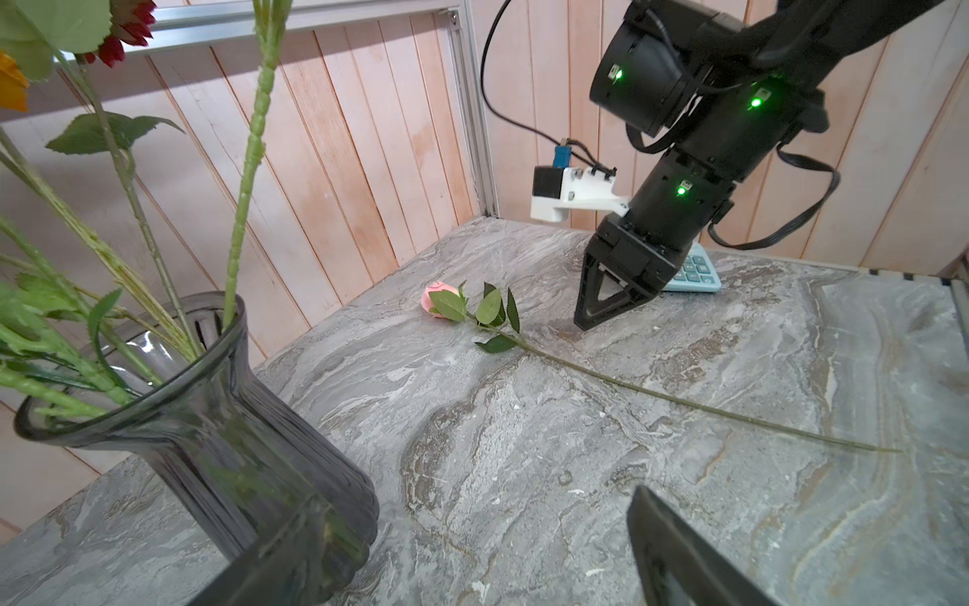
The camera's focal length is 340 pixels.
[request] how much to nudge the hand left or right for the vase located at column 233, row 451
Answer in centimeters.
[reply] 13.0 cm to the left.
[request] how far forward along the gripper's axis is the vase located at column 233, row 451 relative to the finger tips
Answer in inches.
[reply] 2.7 in.
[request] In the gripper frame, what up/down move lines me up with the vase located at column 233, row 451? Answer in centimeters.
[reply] 5.7 cm down.
